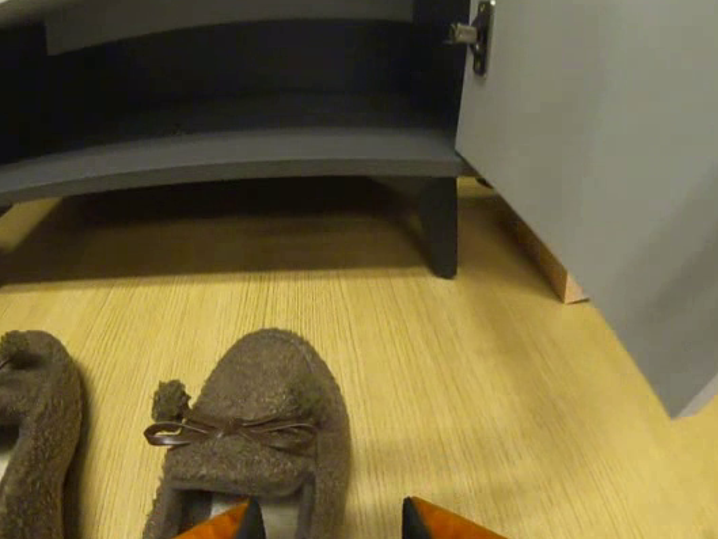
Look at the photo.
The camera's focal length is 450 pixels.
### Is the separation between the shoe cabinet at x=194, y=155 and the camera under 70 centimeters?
Yes

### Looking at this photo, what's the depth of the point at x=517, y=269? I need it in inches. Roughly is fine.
18 inches

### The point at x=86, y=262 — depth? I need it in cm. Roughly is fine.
44 centimeters

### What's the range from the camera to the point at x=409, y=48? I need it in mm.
534 millimeters

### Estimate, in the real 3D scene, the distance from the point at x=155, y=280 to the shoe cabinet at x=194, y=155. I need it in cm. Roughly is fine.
16 centimeters

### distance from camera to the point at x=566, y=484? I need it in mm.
238 millimeters

